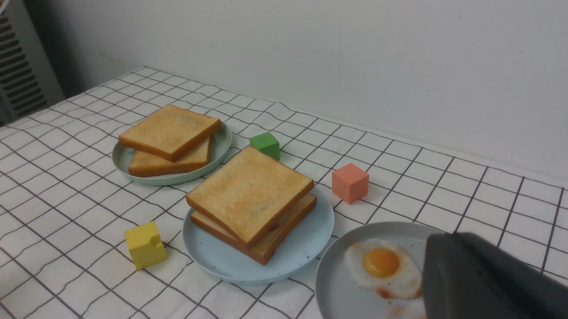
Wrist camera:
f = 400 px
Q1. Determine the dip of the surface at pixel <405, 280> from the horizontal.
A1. Roughly 3 deg

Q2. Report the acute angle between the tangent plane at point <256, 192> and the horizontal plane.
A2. Roughly 9 deg

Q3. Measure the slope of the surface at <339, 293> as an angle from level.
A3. Roughly 2 deg

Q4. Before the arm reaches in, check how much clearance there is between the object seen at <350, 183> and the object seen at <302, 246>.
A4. Roughly 2.3cm

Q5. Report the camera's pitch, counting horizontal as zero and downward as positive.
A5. Roughly 35 deg

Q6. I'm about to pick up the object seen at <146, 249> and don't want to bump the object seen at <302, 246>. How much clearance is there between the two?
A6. Roughly 2.4cm

